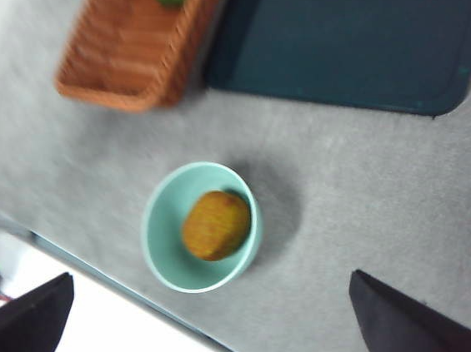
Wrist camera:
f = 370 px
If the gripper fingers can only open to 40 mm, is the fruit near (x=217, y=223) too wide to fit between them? yes
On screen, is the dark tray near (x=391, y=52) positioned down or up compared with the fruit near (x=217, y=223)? up
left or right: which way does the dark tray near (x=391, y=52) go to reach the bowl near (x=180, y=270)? left
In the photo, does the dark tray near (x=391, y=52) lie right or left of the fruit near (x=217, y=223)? right
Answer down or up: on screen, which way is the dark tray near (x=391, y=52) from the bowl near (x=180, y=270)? up
